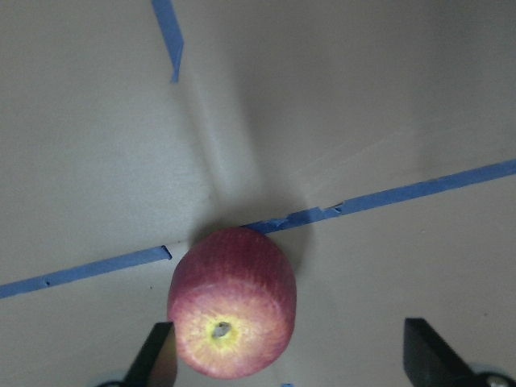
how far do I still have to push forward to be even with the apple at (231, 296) 24 mm
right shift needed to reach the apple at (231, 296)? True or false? false
